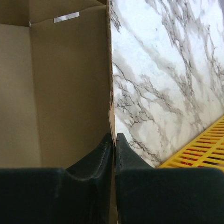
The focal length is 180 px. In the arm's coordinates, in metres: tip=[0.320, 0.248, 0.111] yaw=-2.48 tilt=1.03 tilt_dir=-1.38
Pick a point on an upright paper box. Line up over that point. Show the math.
Upright paper box: at (41, 84)
Going straight down, the gripper lands at: (96, 134)
Gap right in the picture: about -0.038 m
Gap up in the picture: about 0.049 m
Picture right, in the arm's axes = (cos(yaw), sin(yaw)) = (cos(-2.48), sin(-2.48)) = (-0.789, -0.614)
Picture up, in the arm's axes = (-sin(yaw), cos(yaw)) = (0.614, -0.789)
Move = gap right * picture right + gap up * picture up = -0.038 * (-0.789, -0.614) + 0.049 * (0.614, -0.789) = (0.060, -0.015) m
New position = tip + move = (0.320, 0.248) + (0.060, -0.015) = (0.380, 0.233) m
Length of the move = sqrt(0.060^2 + (-0.015)^2) = 0.062 m
Lined up to begin with (within 0.02 m)? 0.062 >= 0.02, so no
